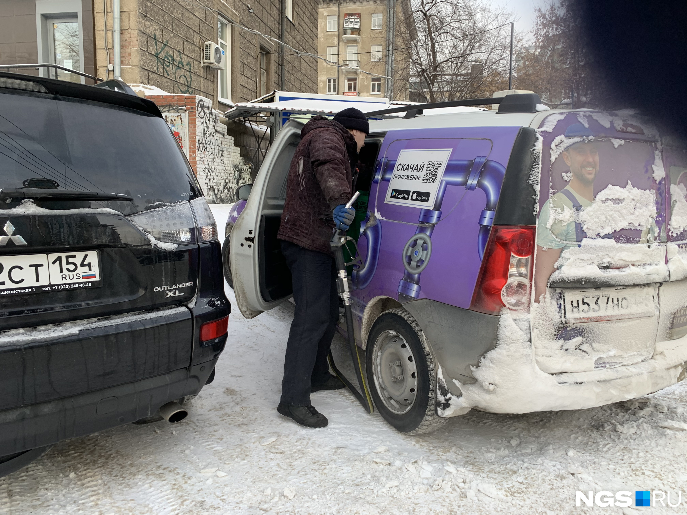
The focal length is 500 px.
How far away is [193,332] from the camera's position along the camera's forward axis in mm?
2232

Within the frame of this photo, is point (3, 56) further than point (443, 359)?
Yes

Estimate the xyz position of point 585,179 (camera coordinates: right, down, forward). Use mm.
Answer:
(1113, -360, 2283)

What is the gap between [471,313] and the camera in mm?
2264

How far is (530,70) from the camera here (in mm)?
4336

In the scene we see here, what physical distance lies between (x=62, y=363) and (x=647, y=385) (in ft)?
8.69

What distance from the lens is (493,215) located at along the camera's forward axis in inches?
87.0

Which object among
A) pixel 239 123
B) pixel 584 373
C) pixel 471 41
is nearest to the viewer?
pixel 584 373

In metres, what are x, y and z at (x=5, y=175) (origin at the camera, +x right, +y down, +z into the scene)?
(-1.21, -0.29, 1.78)

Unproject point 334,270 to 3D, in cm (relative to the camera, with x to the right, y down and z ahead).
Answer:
(-5, 8, 315)

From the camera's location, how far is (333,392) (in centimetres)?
339

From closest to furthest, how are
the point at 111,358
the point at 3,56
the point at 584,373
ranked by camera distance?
the point at 111,358
the point at 584,373
the point at 3,56

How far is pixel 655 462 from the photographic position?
2555 mm

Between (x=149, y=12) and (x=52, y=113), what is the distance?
34.8 feet

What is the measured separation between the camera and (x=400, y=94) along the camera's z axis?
2381cm

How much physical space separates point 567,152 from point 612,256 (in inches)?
21.3

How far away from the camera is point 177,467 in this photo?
2.43 metres

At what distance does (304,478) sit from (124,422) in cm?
86

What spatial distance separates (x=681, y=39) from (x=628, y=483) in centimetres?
197

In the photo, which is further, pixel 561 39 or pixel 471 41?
pixel 471 41

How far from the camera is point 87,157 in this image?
2.02m

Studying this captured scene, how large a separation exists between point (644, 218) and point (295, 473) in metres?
2.13

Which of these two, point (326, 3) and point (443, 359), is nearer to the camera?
point (443, 359)
